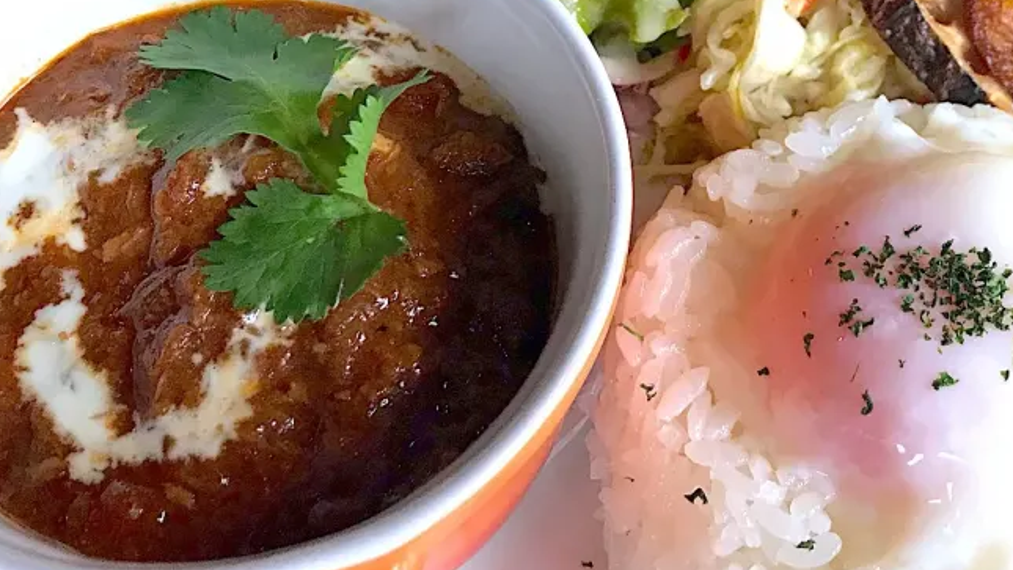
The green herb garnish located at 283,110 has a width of four centimetres.
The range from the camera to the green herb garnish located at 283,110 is twenty-two centimetres.
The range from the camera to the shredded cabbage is twenty-eight centimetres.
